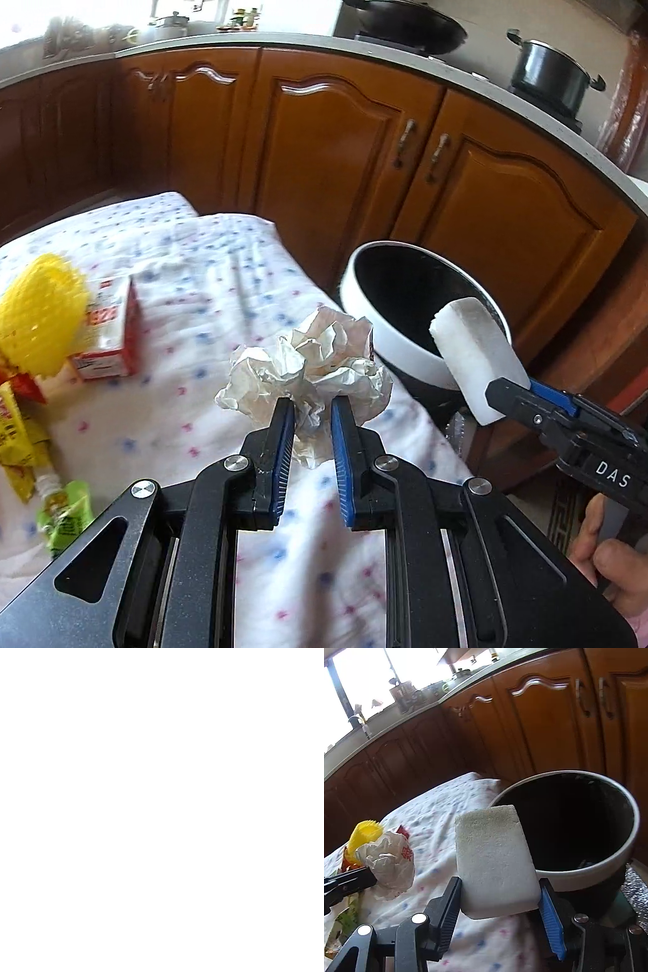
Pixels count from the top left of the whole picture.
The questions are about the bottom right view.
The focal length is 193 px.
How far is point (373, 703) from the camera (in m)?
1.337
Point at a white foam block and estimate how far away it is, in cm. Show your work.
Pixel: (494, 862)
Endpoints: (457, 867), (531, 856)
Apparent span = √((531 − 457)² + (867 − 856)²) = 75 px
Actual span ≈ 4.9 cm
Depth = focal length × actual span ÷ apparent span = 193 × 4.9 ÷ 75 = 12.6 cm
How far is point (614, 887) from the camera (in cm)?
19.0
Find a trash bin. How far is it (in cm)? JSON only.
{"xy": [631, 833], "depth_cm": 16.2}
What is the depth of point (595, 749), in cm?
46.7
